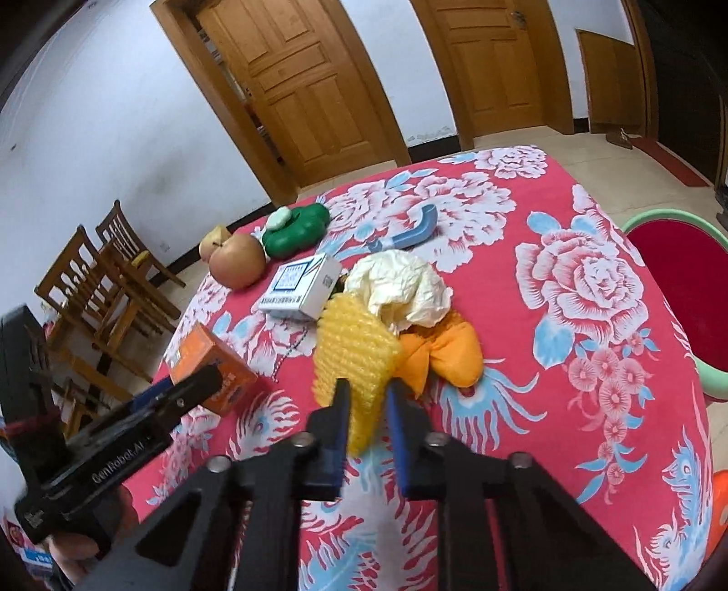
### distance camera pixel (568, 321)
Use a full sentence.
The range from the camera to pixel (568, 321) is 5.9 inches.

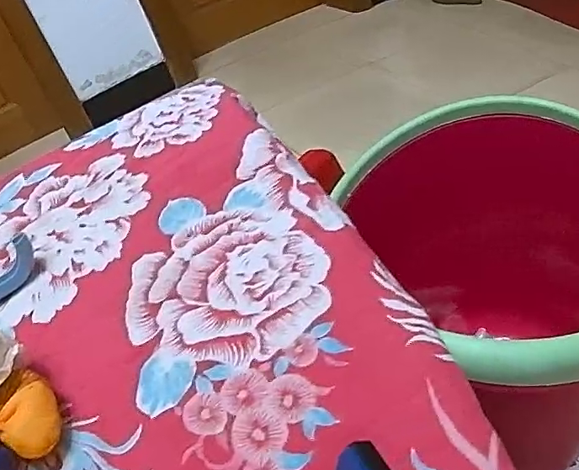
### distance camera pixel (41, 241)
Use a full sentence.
The range from the camera to pixel (41, 241) is 13.5 inches.

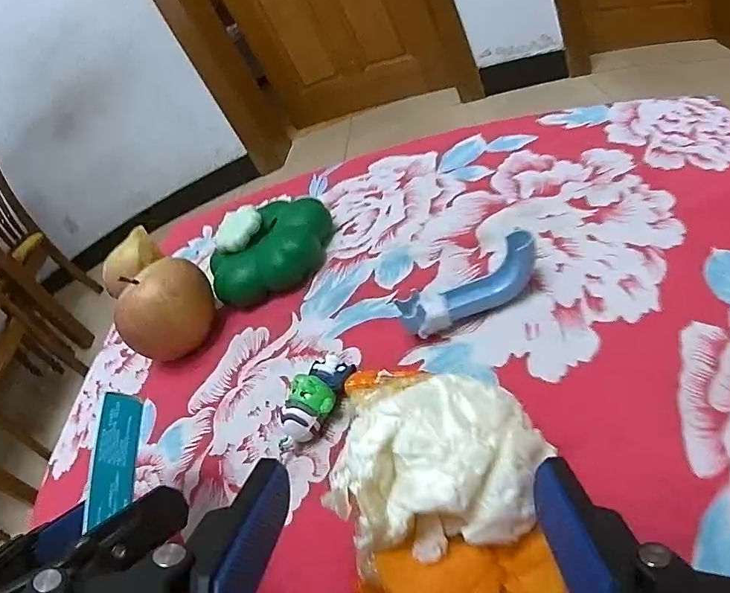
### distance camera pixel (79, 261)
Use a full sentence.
The range from the camera to pixel (79, 261) is 87.1 inches.

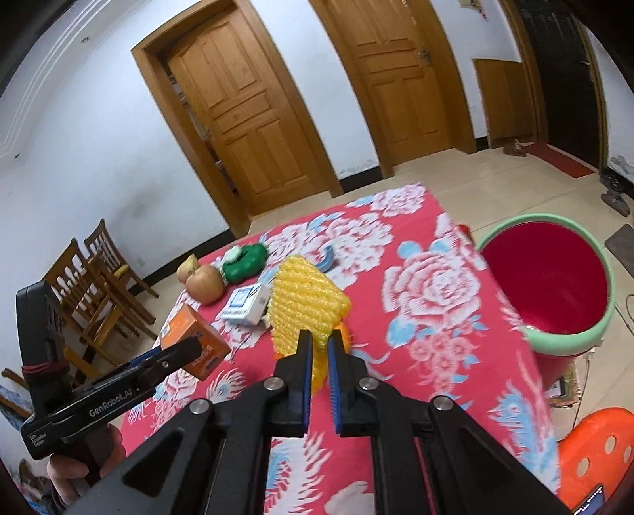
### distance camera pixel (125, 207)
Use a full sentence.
The range from the camera to pixel (125, 207) is 64.7 inches.

